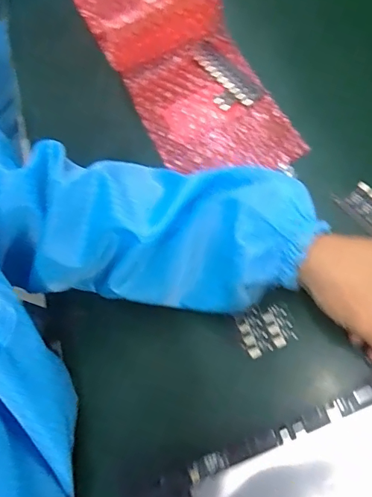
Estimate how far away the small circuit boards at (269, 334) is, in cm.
33.7
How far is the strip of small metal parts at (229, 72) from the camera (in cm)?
45.0
